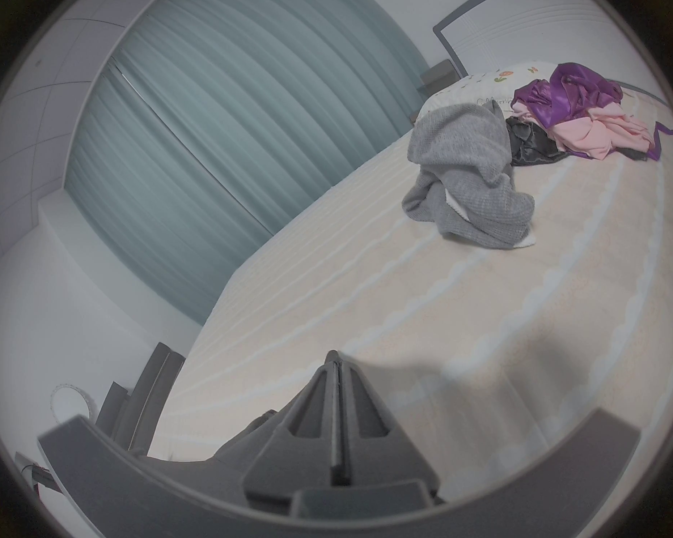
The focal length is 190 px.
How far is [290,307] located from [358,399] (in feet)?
0.998

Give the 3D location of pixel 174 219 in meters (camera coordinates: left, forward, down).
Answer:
(1.456, 1.320, -0.447)

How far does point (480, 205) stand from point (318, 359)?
0.242 m

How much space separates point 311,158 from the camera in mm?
1184

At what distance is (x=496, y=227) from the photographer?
14.1 centimetres

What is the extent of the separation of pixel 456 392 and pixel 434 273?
4.86 inches

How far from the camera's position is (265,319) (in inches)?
15.23

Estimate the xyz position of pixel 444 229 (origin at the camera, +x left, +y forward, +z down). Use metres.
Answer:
(-0.121, 0.190, -0.045)

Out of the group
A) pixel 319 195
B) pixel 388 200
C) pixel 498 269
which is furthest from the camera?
pixel 319 195

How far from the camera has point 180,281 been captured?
1698 millimetres

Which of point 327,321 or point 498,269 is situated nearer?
point 498,269

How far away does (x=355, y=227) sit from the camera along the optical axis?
1.337 ft

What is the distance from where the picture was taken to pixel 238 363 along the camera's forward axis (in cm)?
33.8

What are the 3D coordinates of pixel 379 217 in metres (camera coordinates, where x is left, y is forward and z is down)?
(-0.087, 0.367, -0.104)

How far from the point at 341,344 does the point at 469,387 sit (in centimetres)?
14.3

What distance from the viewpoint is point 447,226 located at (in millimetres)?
187

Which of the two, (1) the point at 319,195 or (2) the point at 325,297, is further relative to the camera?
(1) the point at 319,195

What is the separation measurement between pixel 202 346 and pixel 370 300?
71.9 centimetres

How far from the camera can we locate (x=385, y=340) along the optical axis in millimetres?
180

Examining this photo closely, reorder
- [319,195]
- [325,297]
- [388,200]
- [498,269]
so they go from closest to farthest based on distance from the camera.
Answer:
[498,269] < [325,297] < [388,200] < [319,195]

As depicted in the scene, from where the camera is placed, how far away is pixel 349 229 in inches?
16.73

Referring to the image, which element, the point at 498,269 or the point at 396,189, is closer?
the point at 498,269
